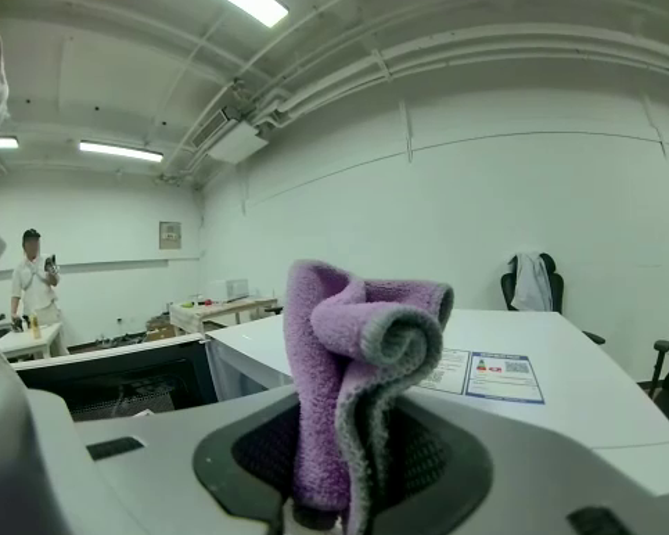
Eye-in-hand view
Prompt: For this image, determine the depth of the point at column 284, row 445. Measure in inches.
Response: 2.9

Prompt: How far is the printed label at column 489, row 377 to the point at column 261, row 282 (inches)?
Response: 121.1

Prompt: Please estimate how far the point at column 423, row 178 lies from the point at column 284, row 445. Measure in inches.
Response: 79.3

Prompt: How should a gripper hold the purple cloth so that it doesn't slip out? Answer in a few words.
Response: Pinch several layers firmly together

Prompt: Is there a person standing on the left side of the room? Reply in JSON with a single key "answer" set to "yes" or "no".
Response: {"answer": "yes"}

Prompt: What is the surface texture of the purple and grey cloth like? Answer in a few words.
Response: Soft, fuzzy pile

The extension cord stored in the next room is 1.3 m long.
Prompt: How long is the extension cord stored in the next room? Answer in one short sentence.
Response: The extension cord is 1.3 m long.

